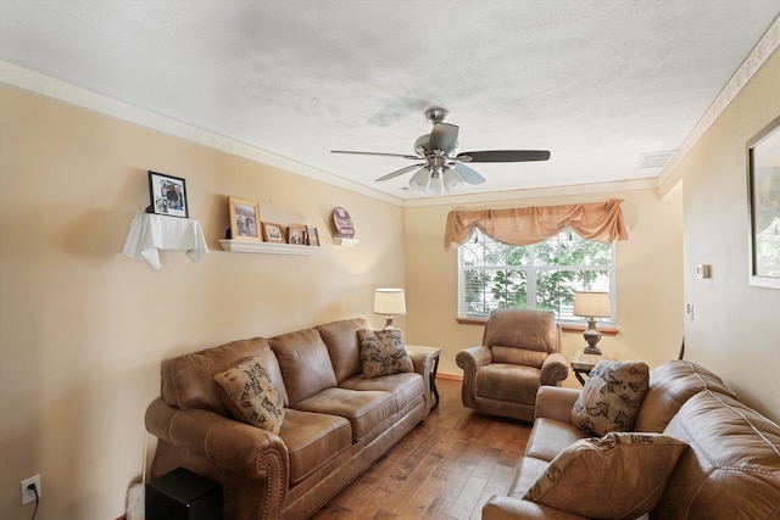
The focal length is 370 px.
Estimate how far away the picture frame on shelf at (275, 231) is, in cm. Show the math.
Edge pixels: (262, 232), (284, 232)
Actual size ≈ 19.4 cm
Apparent size = 284 - 262 = 22 px
Depth = focal length * actual size / apparent size = 370 * 19.4 / 22 = 326.3 cm
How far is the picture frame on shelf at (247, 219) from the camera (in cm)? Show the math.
Edge pixels: (243, 199), (246, 241)
Actual size ≈ 33.0 cm
Apparent size = sqrt((246 - 243)^2 + (241 - 199)^2) = 42 px
Depth = focal length * actual size / apparent size = 370 * 33.0 / 42 = 290.7 cm
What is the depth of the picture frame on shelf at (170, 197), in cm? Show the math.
Edge pixels: (167, 174), (167, 215)
Actual size ≈ 26.7 cm
Apparent size = 215 - 174 = 41 px
Depth = focal length * actual size / apparent size = 370 * 26.7 / 41 = 241.0 cm
